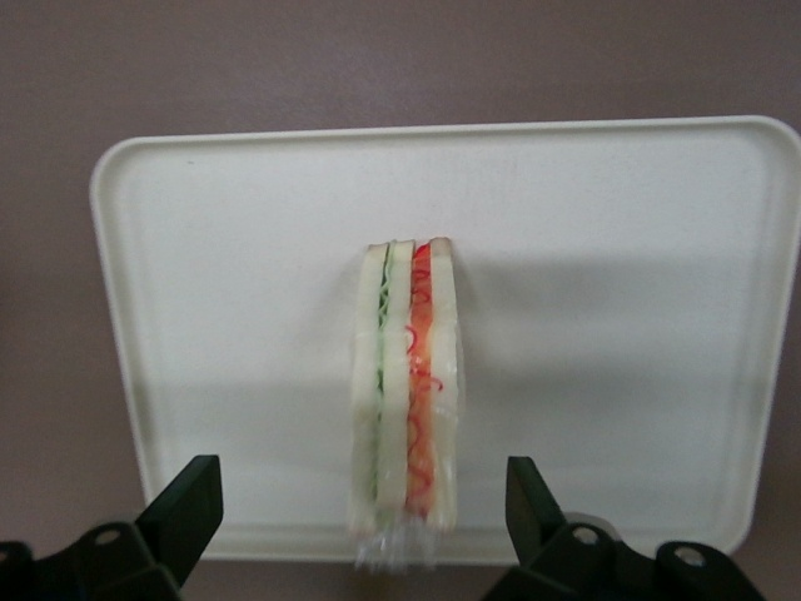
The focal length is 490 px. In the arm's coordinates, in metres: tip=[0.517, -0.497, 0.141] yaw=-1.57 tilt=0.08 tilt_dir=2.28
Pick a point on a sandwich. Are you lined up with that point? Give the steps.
Sandwich: at (407, 376)
Where the gripper would land: (380, 410)
Gap right in the image ≈ 0.011 m
Gap up in the image ≈ 0.012 m
Image right, in the arm's axes = (cos(yaw), sin(yaw)) = (cos(-1.57), sin(-1.57)) = (0.001, -1.000)
Image up, in the arm's axes = (-sin(yaw), cos(yaw)) = (1.000, 0.001)
Move = gap right * image right + gap up * image up = 0.011 * (0.001, -1.000) + 0.012 * (1.000, 0.001) = (0.012, -0.011) m
Target = tip + move = (0.517, -0.497) + (0.012, -0.011) = (0.529, -0.508) m
Distance to move = sqrt(0.012^2 + (-0.011)^2) = 0.016 m
Lined up (within 0.02 m)? 0.016 < 0.02, so yes
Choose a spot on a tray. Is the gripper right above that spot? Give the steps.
Tray: at (225, 313)
Where the gripper would land: (380, 410)
Gap right in the image ≈ -0.101 m
Gap up in the image ≈ 0.020 m
Image right, in the arm's axes = (cos(yaw), sin(yaw)) = (cos(-1.57), sin(-1.57)) = (0.001, -1.000)
Image up, in the arm's axes = (-sin(yaw), cos(yaw)) = (1.000, 0.001)
Move = gap right * image right + gap up * image up = -0.101 * (0.001, -1.000) + 0.020 * (1.000, 0.001) = (0.020, 0.101) m
Target = tip + move = (0.517, -0.497) + (0.020, 0.101) = (0.537, -0.396) m
Distance to move = sqrt(0.020^2 + 0.101^2) = 0.103 m
Lined up (within 0.02 m)? 0.103 >= 0.02, so no
